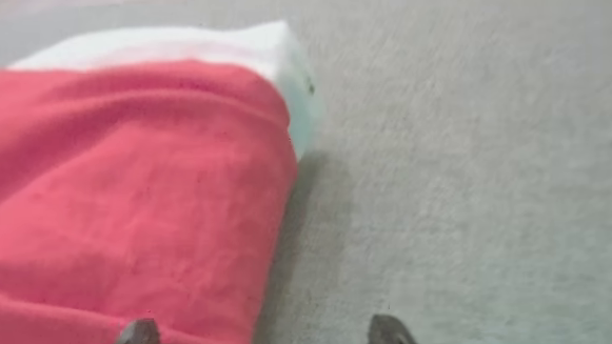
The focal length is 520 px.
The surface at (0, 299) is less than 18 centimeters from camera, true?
yes
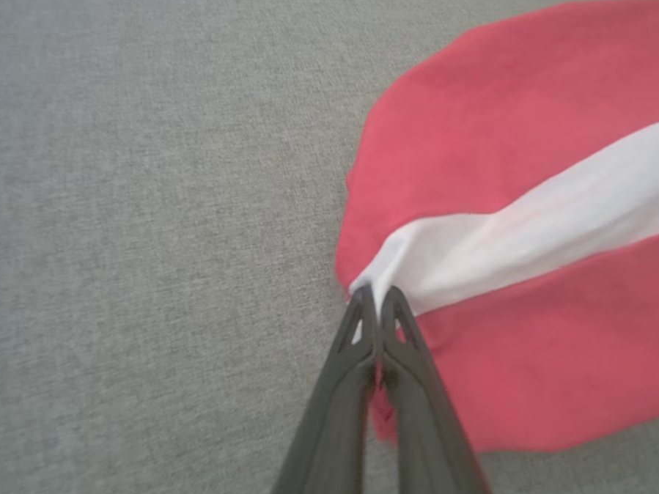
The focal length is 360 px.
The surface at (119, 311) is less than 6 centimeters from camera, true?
no
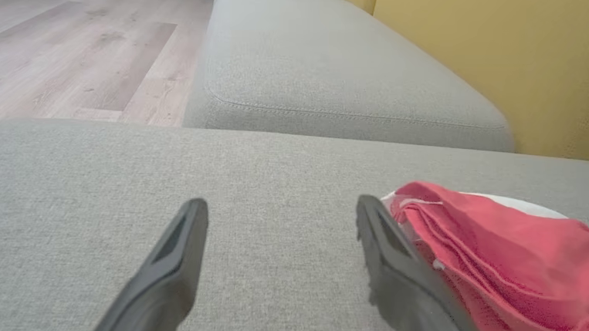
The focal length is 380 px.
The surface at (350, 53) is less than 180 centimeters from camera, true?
yes
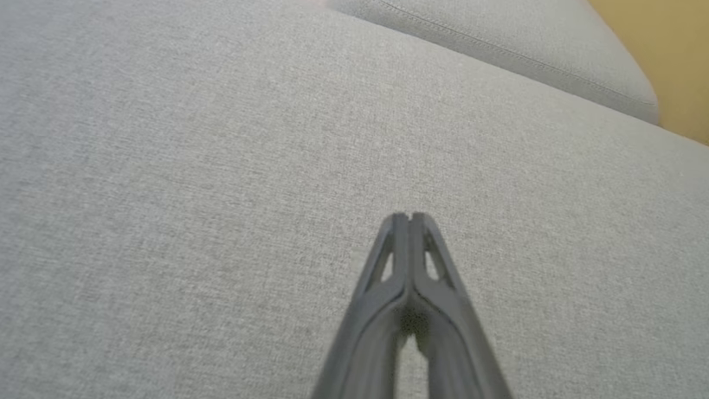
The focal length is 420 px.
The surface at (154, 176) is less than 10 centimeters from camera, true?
no
